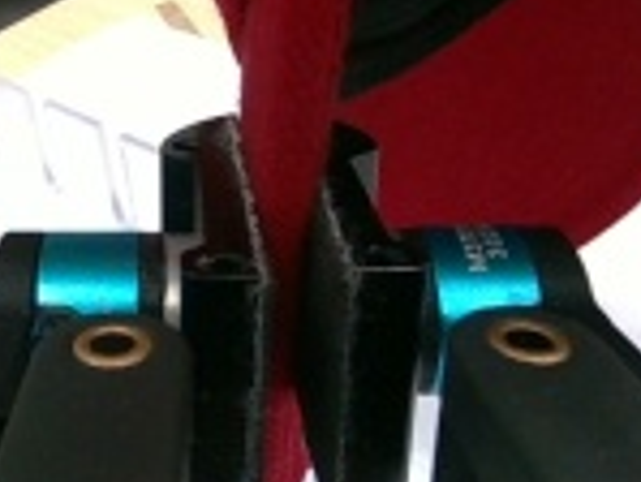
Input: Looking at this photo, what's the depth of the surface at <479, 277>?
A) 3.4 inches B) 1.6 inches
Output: A) 3.4 inches
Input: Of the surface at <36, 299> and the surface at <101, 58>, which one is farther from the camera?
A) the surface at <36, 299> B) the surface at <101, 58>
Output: B) the surface at <101, 58>
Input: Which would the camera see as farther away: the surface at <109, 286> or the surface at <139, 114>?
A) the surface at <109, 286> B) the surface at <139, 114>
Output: B) the surface at <139, 114>
